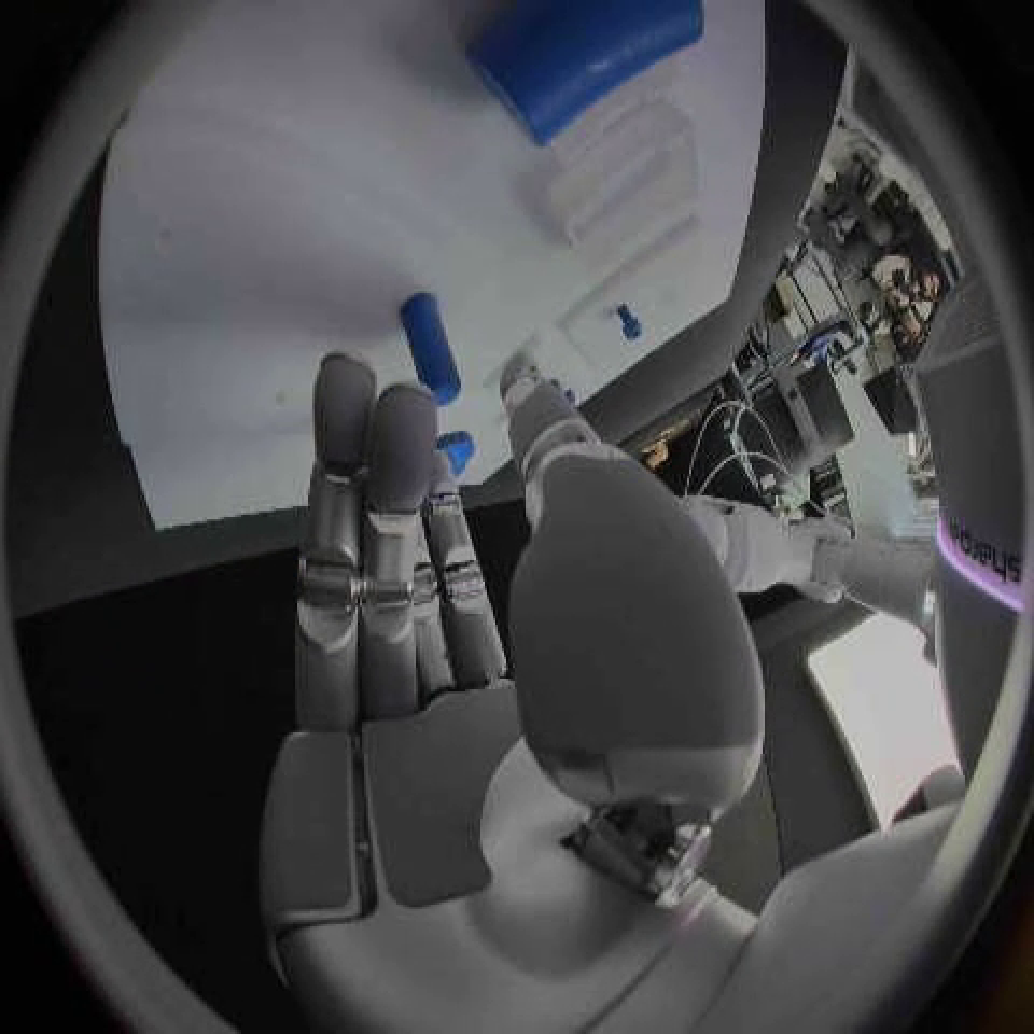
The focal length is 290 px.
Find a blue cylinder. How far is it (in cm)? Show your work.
Pixel: (421, 322)
Edge pixels: (415, 296), (446, 404)
Size in pixels = √((446 − 415)² + (404 − 296)²) = 112 px
True size ≈ 4.3 cm
Distance = focal length × true size ÷ size in pixels = 290 × 4.3 ÷ 112 = 11.1 cm
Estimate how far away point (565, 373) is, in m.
0.246
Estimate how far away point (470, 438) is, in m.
0.273
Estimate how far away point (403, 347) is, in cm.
13.4
